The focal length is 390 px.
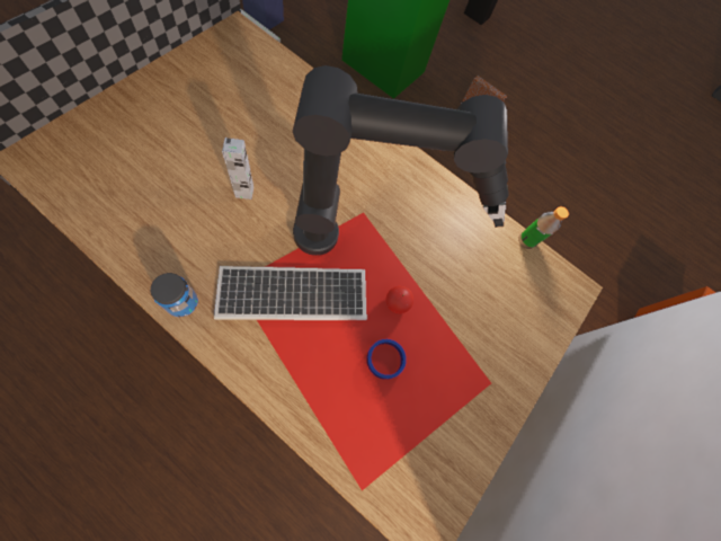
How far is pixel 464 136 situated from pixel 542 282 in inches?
23.18

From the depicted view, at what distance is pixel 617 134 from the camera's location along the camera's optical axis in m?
2.30

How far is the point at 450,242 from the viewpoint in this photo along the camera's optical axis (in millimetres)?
1069

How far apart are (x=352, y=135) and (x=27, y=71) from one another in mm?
867

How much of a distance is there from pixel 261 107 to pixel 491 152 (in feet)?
2.51

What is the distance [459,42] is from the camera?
7.869ft

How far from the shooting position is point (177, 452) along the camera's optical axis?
1.40 meters

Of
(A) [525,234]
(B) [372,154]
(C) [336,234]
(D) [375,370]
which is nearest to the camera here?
(D) [375,370]

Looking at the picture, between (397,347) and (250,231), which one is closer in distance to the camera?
(397,347)

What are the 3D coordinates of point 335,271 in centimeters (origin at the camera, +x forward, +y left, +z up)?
(97.5, 6.4, -0.1)

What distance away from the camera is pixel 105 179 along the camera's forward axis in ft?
3.26

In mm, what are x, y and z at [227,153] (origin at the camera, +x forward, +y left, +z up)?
(857, 297, 259)

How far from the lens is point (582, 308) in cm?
105.4

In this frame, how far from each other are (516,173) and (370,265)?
144.8 centimetres

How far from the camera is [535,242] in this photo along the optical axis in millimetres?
1058

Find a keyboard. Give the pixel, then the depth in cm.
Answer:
[290,293], 93.5 cm

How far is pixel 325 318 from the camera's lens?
3.046 ft

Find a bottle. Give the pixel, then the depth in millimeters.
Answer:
[542,228], 1001 millimeters

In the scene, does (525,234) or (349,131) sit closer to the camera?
(349,131)

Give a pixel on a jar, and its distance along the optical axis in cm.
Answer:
(174, 294), 80.3 cm
